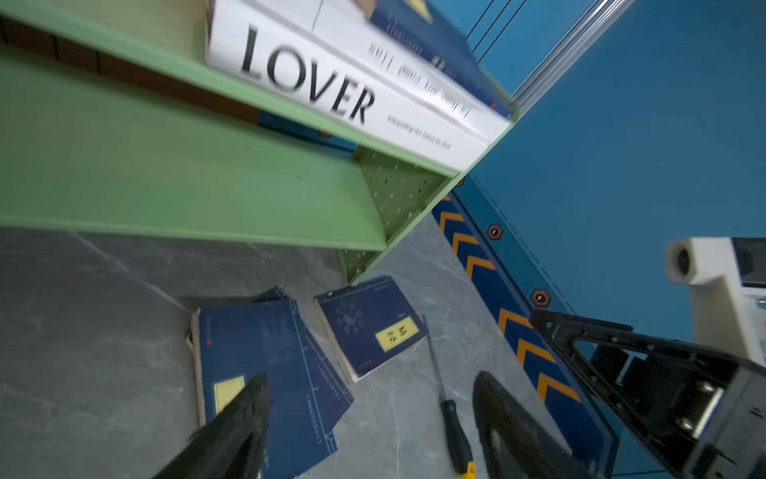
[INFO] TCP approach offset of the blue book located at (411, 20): 16.5 cm
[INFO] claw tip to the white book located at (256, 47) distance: 17.7 cm
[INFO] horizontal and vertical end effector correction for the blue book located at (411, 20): right by 2.9 cm / up by 12.8 cm
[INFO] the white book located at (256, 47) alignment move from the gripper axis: left by 6.5 cm / up by 10.9 cm
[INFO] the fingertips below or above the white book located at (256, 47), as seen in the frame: below
